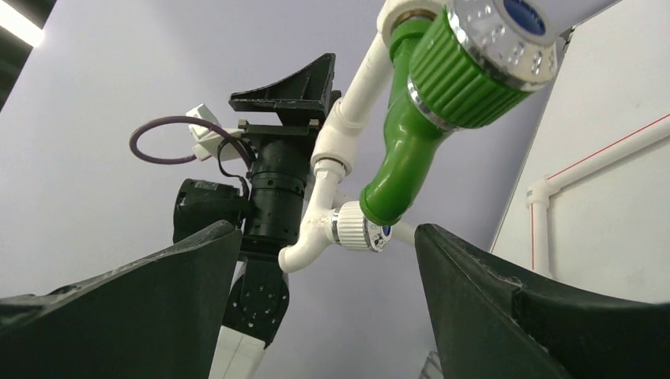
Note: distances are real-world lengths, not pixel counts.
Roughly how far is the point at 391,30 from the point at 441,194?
562mm

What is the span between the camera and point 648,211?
1.333 feet

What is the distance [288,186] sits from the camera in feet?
1.143

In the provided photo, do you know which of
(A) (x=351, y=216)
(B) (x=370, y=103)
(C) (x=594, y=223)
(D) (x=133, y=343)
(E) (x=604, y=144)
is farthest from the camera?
(E) (x=604, y=144)

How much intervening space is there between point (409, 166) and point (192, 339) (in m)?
0.094

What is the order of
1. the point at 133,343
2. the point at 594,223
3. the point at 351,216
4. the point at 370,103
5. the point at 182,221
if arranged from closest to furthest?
the point at 133,343 → the point at 351,216 → the point at 370,103 → the point at 182,221 → the point at 594,223

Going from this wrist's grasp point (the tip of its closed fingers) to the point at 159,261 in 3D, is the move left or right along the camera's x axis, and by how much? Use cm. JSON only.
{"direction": "left", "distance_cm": 4.5}

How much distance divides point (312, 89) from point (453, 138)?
0.446 m

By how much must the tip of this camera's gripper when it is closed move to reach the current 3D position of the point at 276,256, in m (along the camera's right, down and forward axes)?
(-0.053, 0.049, 0.186)

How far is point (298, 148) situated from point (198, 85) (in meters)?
0.381

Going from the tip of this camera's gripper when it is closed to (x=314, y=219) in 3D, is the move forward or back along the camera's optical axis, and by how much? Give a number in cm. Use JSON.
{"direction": "forward", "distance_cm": 11.8}

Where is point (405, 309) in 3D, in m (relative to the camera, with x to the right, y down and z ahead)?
(0.145, 0.242, 0.672)

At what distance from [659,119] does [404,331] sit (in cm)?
51.8

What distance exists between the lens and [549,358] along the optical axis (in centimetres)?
6.1

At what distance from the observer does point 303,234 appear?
26.7 centimetres

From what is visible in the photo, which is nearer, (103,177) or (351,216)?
(351,216)

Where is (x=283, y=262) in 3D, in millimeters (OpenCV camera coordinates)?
(-38, 58, 264)

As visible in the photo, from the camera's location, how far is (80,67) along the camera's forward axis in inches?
24.02

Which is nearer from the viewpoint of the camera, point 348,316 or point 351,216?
point 351,216

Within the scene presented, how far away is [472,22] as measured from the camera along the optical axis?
9.2 cm

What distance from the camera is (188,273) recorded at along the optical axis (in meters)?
0.097

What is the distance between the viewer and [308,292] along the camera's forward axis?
64.1cm

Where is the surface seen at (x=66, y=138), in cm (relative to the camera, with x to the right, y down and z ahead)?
(-47.3, -8.8, 60.1)

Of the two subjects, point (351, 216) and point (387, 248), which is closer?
point (351, 216)

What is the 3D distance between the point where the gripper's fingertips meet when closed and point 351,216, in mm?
94

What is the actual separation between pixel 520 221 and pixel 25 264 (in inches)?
34.21

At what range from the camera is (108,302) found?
0.211 feet
